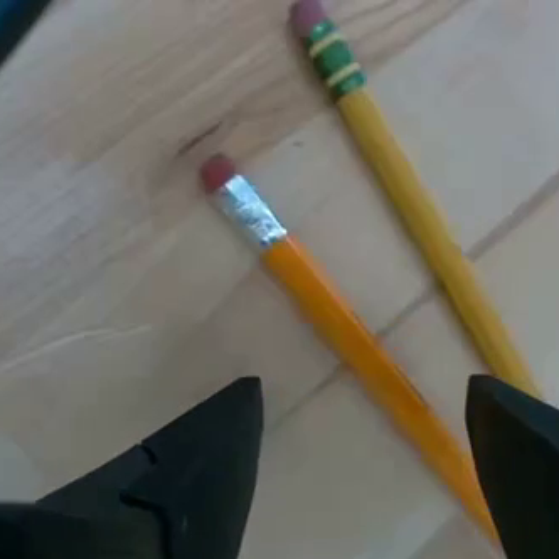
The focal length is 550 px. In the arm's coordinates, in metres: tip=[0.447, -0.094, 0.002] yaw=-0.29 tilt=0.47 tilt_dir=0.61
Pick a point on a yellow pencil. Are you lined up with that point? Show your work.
Yellow pencil: pixel (337, 66)
Where the gripper would land: (359, 400)
Gap right in the image ~ -0.007 m
Gap up in the image ~ 0.068 m
Image right, in the arm's axes = (cos(yaw), sin(yaw)) = (cos(-0.29), sin(-0.29)) = (0.958, -0.286)
Image up, in the arm's axes = (-sin(yaw), cos(yaw)) = (0.286, 0.958)
Move = gap right * image right + gap up * image up = -0.007 * (0.958, -0.286) + 0.068 * (0.286, 0.958) = (0.013, 0.067) m
Goal = tip + move = (0.447, -0.094) + (0.013, 0.067) = (0.460, -0.027) m
Distance to move = sqrt(0.013**2 + 0.067**2) = 0.068 m
Lined up (within 0.02 m)? 0.068 >= 0.02, so no
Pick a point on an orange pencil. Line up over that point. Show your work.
Orange pencil: pixel (285, 258)
Where the gripper would land: (359, 400)
Gap right in the image ~ -0.017 m
Gap up in the image ~ 0.029 m
Image right, in the arm's axes = (cos(yaw), sin(yaw)) = (cos(-0.29), sin(-0.29)) = (0.958, -0.286)
Image up, in the arm's axes = (-sin(yaw), cos(yaw)) = (0.286, 0.958)
Move = gap right * image right + gap up * image up = -0.017 * (0.958, -0.286) + 0.029 * (0.286, 0.958) = (-0.008, 0.033) m
Goal = tip + move = (0.447, -0.094) + (-0.008, 0.033) = (0.439, -0.061) m
Distance to move = sqrt((-0.008)**2 + 0.033**2) = 0.034 m
Already lined up (within 0.02 m)? 0.034 >= 0.02, so no
